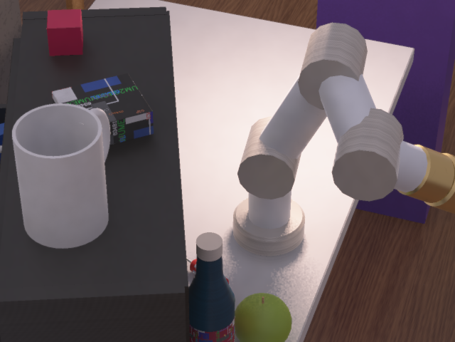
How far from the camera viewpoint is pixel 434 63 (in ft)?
8.24

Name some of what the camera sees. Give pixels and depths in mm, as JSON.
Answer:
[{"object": "mug", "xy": [62, 182], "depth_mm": 1073}, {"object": "block", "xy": [65, 32], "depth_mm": 1337}]

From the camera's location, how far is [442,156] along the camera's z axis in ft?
5.00

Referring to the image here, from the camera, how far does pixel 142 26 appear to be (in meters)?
1.40

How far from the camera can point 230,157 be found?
1883mm

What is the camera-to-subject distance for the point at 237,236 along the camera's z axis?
1726mm

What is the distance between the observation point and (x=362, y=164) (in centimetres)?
144.2

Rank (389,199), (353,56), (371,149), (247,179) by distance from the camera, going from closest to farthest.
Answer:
(371,149)
(353,56)
(247,179)
(389,199)

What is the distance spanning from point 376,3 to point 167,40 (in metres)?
1.16

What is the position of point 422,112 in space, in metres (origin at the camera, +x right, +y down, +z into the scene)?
(0.406, -0.121, 2.594)

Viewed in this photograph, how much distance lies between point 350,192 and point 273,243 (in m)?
0.25

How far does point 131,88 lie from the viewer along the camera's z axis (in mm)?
1260

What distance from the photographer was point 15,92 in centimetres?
133.3

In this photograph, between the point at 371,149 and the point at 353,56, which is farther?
the point at 353,56

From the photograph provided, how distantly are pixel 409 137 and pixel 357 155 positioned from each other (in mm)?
1234

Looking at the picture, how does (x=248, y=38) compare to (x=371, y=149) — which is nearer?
(x=371, y=149)

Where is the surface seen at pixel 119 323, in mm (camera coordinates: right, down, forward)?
(-95, 134, 1097)

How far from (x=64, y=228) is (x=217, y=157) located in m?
0.79
